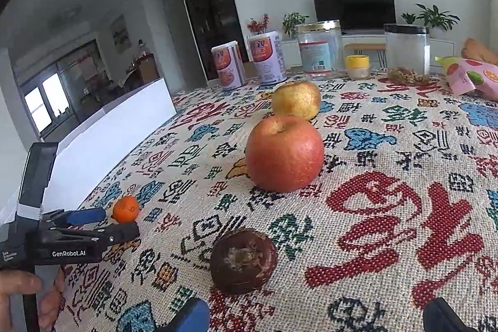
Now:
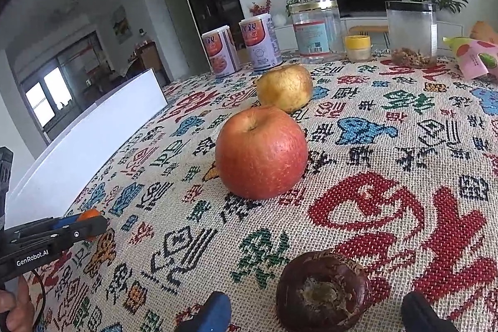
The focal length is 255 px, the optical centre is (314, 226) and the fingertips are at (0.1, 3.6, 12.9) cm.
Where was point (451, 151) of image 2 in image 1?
[442, 154]
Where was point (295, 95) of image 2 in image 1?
[307, 107]
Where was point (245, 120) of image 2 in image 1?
[273, 124]
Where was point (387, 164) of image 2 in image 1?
[389, 165]
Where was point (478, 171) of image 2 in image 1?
[464, 170]
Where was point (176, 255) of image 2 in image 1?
[207, 238]
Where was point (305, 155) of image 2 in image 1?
[322, 156]
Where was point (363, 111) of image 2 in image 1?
[366, 123]
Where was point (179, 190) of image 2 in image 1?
[203, 187]
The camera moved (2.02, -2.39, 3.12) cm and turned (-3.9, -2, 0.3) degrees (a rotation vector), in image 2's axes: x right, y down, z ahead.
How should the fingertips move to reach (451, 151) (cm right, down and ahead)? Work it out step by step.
Same point in image 1: (442, 154)
Lens distortion: too large to triangulate
Depth ~ 17.3 cm
Right of the camera ~ 10.7 cm
Down from the camera ~ -5.9 cm
Offset = (right, down, depth) - fingertips = (10.7, -5.9, 17.3) - (0.1, 3.6, 12.9) = (10.6, -9.5, 4.4) cm
Is that point where the fingertips would close? no
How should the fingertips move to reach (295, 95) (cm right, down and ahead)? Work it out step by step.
Same point in image 1: (307, 107)
Lens distortion: large, but it has little effect on this depth
With the camera's turn undone = (307, 107) rotated by (3.9, 2, -0.3) degrees = (315, 85)
Disparity in x = 315 - 295 = 20 px
Pixels from centre = 315 - 314 = 1 px
Depth = (focal length * move right - pixels from centre * move ahead) / disparity = (255 * 2.02 - 1 * 3.12) / 20 = (515.1 - 3.12) / 20 = 511.98 / 20 = 25.6 cm
Right of the camera ~ -2.1 cm
Down from the camera ~ -14.6 cm
Offset = (right, down, depth) - fingertips = (-2.1, -14.6, 25.6) - (0.1, 3.6, 12.9) = (-2.2, -18.2, 12.7) cm
Is that point where the fingertips would close? no
